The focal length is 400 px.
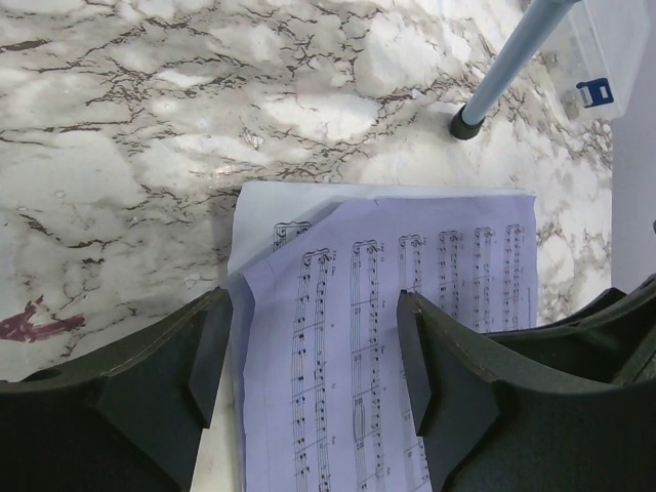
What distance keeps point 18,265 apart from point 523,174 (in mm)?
354

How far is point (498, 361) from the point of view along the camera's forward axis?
84mm

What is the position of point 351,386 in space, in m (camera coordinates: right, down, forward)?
(0.011, 0.077, 0.227)

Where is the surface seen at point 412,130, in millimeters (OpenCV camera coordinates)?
(51, -76, 253)

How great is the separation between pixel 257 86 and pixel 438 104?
0.137m

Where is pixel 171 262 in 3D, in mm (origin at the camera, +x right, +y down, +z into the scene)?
(-65, 5, 164)

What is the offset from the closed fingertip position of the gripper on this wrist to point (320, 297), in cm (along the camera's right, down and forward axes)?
(0.1, 0.6, 6.2)

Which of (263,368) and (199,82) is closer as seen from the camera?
(199,82)

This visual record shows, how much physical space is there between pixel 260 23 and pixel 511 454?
19.3 centimetres

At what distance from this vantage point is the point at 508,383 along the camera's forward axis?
6.6 cm

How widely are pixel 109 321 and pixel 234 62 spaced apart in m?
0.121

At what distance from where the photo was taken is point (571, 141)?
1.346 feet

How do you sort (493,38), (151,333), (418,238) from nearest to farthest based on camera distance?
(151,333) → (418,238) → (493,38)

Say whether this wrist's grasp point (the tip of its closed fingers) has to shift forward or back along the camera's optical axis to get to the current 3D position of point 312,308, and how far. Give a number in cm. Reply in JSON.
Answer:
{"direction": "forward", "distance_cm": 5.9}

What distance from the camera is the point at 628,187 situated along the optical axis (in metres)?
0.503

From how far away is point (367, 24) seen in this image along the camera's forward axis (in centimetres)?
22.6

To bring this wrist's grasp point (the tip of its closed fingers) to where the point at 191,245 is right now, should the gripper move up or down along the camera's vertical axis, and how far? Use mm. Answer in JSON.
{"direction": "up", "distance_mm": 21}

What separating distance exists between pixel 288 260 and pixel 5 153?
0.378 feet

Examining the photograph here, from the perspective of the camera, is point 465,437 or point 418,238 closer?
point 465,437

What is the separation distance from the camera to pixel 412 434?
0.862ft

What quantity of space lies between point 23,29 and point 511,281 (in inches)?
13.46

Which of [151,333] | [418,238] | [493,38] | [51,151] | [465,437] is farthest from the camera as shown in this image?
[493,38]

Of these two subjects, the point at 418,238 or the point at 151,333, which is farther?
the point at 418,238

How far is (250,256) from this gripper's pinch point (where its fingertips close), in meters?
0.051

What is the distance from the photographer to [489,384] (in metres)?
0.068

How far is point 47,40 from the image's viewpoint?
0.135m

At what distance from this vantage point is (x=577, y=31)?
1.074ft
